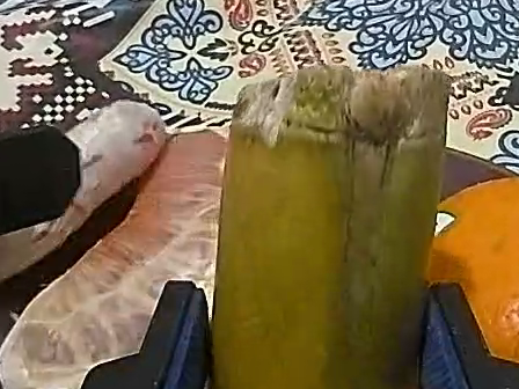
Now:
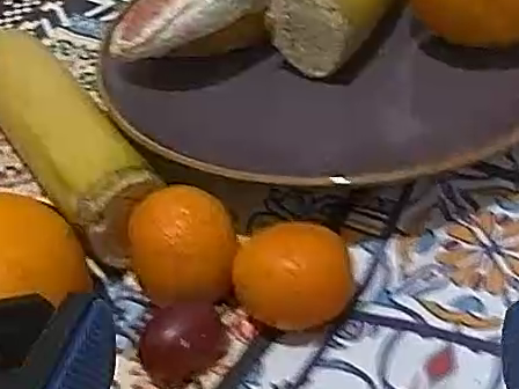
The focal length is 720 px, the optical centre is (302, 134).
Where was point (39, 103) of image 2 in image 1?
out of view
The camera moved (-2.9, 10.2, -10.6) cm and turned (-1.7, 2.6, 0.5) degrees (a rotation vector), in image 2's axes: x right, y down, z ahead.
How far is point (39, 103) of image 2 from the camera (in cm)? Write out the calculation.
Same point in image 1: out of view, so can't triangulate
Depth by eye ≈ 24.2 cm
